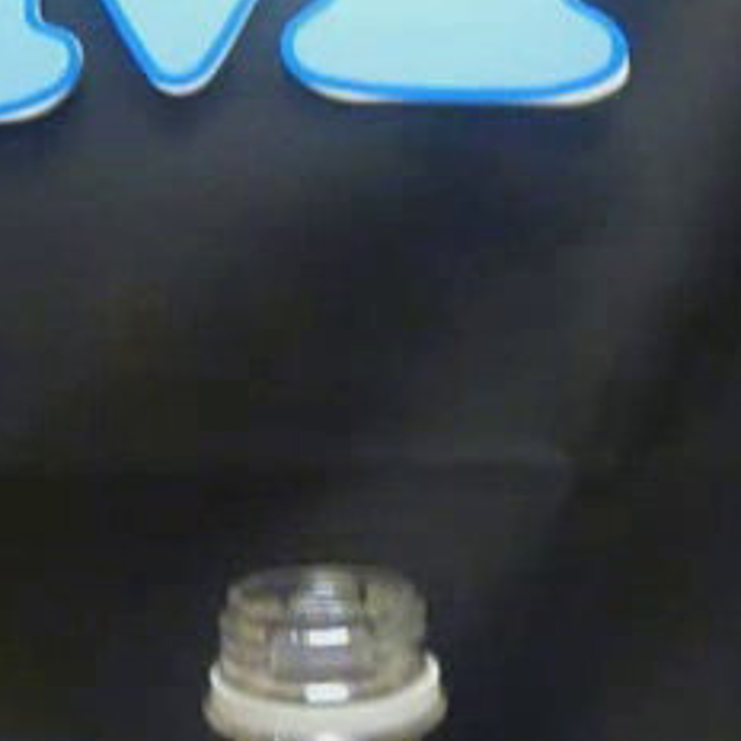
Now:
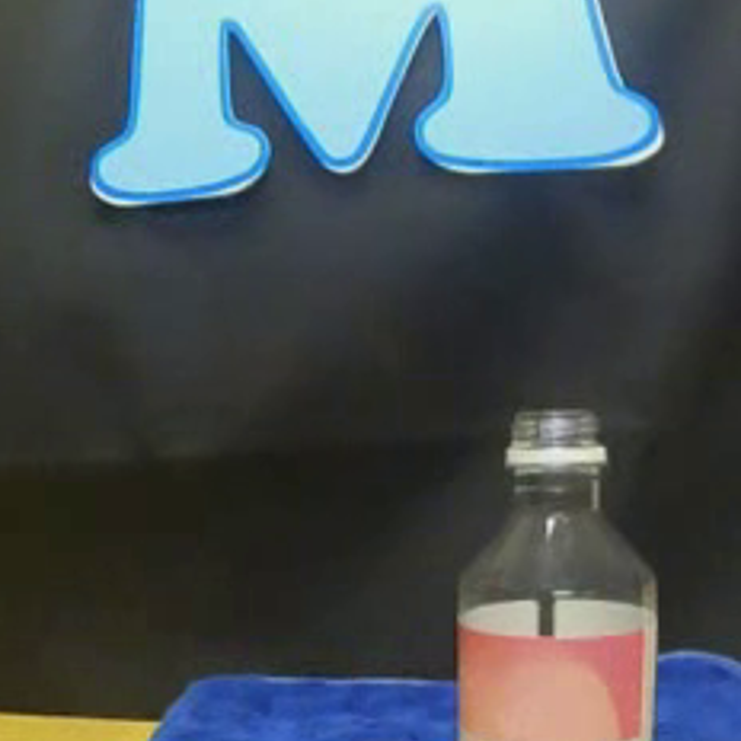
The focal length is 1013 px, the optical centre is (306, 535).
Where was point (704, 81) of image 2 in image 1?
[686, 5]
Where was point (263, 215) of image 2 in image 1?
[69, 150]
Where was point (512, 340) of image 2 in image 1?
[402, 332]
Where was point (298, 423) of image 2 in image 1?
[90, 435]
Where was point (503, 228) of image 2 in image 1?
[397, 181]
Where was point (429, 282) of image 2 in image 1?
[291, 249]
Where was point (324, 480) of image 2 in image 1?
[121, 515]
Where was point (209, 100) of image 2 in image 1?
out of view
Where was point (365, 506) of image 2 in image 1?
[176, 552]
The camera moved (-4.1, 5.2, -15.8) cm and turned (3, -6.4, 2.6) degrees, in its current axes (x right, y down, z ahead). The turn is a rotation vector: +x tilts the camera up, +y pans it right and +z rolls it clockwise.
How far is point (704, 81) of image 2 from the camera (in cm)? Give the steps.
In image 1: (686, 5)
Lens distortion: too large to triangulate
Depth ~ 54.0 cm
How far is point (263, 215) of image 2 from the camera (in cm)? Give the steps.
In image 1: (69, 150)
Lens distortion: too large to triangulate
Depth ~ 58.1 cm
